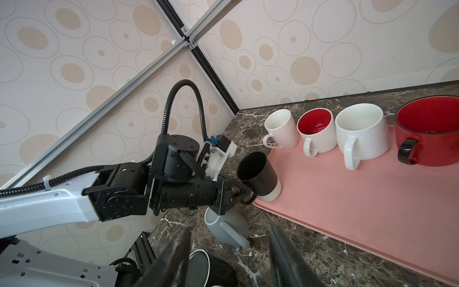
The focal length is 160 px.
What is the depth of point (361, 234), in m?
0.28
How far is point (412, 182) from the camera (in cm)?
28.8
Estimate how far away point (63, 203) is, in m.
0.21
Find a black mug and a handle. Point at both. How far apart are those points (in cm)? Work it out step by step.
Black mug: at (265, 180), depth ≈ 37.7 cm
Handle: at (241, 240), depth ≈ 35.6 cm
Offset across the image ≈ 13.3 cm
Depth offset = 37.7 − 35.6 = 2.1 cm
Total distance = √(offset across the image² + depth offset²) = √(13.3² + 2.1²) = 13.5 cm
